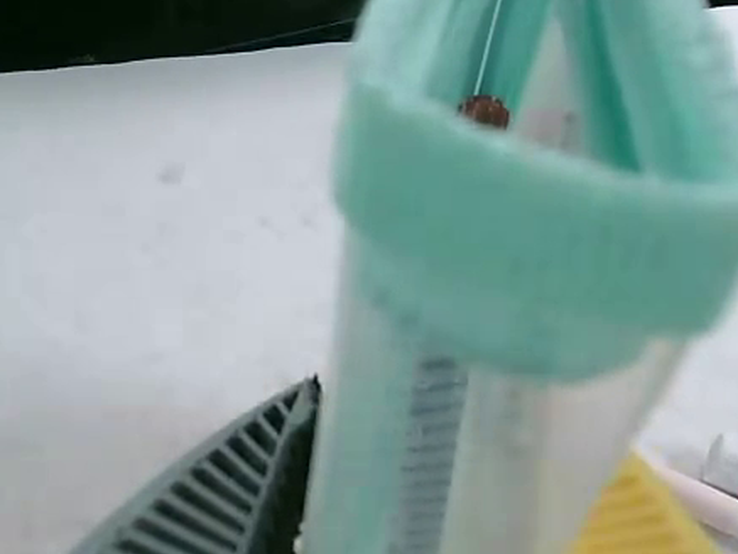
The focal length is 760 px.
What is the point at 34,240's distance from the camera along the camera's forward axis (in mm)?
364

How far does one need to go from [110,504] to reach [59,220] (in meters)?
0.160

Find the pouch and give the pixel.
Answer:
(541, 245)

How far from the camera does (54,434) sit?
291 millimetres

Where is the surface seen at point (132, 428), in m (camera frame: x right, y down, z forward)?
(-0.090, 0.057, 0.294)

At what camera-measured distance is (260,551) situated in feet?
0.315

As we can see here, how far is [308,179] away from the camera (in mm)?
407

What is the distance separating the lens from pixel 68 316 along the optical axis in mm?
331

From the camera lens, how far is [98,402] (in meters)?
0.302

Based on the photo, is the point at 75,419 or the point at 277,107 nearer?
the point at 75,419

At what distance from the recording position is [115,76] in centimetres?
46.9

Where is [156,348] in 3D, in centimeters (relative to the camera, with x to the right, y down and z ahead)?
(-8.9, 3.0, 32.2)

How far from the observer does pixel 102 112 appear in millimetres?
441

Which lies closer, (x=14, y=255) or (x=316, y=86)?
(x=14, y=255)

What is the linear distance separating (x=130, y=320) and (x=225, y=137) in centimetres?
14.0

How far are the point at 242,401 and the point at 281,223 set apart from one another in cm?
10.8

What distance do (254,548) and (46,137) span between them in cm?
38.1

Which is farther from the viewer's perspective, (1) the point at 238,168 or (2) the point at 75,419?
(1) the point at 238,168
